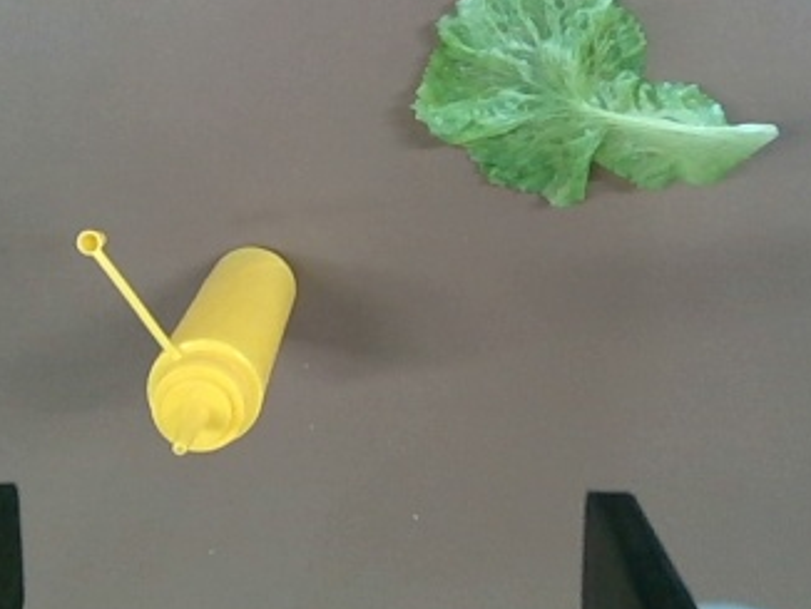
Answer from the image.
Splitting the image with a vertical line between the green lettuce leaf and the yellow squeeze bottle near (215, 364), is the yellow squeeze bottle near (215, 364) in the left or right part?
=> Left
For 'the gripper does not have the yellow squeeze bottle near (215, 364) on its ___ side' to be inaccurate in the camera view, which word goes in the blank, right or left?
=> Left
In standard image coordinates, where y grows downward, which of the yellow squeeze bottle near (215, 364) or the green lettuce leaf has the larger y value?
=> The yellow squeeze bottle
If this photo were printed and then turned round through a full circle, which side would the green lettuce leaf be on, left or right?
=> Right
